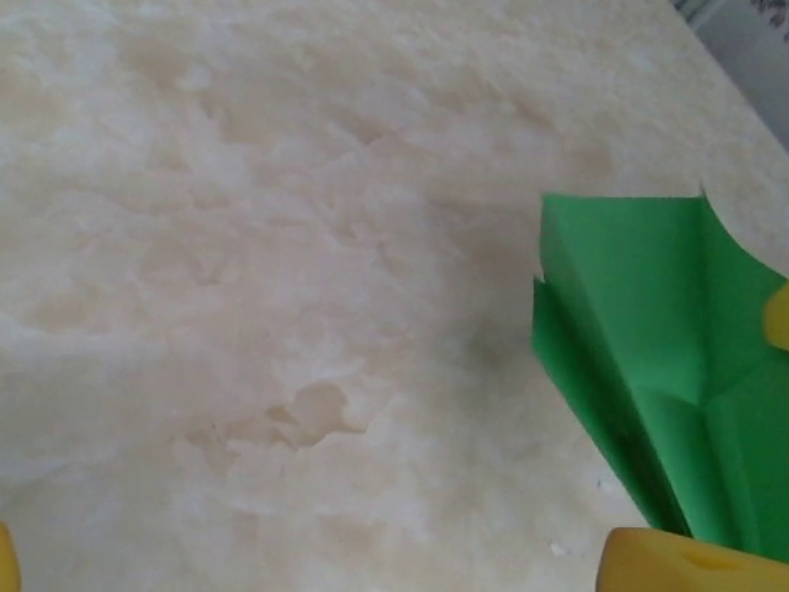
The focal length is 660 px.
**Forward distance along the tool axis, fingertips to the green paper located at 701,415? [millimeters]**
131 millimeters

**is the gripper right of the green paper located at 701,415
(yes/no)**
no

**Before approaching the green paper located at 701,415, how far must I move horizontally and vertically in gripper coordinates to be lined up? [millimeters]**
right by 146 millimeters, then down by 64 millimeters

